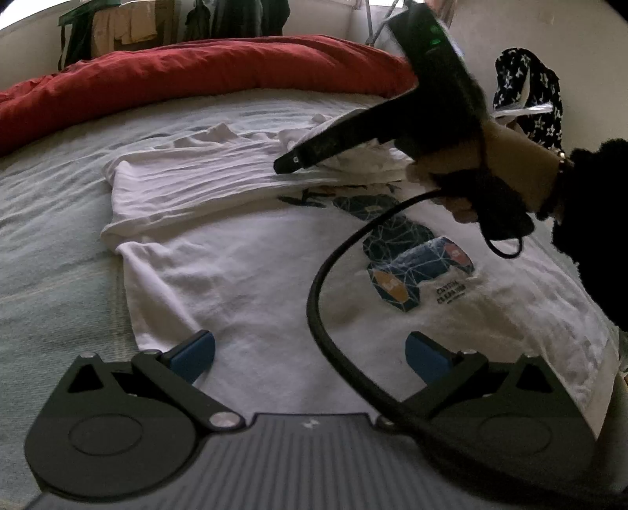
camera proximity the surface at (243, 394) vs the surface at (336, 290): the surface at (243, 394)
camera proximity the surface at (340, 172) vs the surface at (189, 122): the surface at (340, 172)
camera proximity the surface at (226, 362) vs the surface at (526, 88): the surface at (226, 362)
